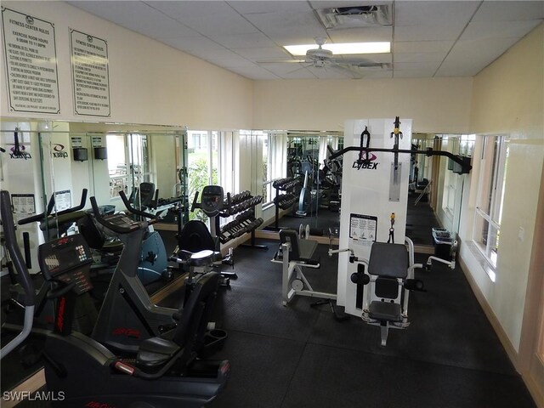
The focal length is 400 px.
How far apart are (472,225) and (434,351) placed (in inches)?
108

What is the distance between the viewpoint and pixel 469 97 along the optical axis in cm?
617

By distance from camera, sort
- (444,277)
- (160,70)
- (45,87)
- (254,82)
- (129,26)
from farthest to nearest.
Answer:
(254,82) > (444,277) > (160,70) > (129,26) > (45,87)

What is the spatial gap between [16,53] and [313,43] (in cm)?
263

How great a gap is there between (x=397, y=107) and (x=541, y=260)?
3906 mm

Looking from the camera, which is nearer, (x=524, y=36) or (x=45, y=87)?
(x=45, y=87)

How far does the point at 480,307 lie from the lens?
4598 mm

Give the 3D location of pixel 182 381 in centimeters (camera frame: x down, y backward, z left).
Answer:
(112, -255, 57)

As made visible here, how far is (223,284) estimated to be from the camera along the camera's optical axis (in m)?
5.09

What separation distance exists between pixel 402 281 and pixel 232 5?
2844mm

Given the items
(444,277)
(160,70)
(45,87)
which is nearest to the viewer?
(45,87)

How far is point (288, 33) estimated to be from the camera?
12.2ft

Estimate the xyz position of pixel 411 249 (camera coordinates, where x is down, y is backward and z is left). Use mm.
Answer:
(448, -3963, -1378)

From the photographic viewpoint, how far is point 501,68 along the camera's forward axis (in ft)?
14.7

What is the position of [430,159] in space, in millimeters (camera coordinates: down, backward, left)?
(-1113, -10023, -3953)

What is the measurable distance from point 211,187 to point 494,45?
3.40 m

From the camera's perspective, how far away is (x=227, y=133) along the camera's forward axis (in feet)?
21.6

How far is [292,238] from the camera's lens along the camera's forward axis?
178 inches

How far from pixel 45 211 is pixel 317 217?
5341 millimetres

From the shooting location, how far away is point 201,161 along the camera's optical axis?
649 centimetres

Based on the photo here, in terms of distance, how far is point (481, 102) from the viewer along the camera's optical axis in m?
5.42

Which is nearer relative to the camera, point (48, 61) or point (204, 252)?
point (48, 61)

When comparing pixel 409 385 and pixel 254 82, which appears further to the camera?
pixel 254 82
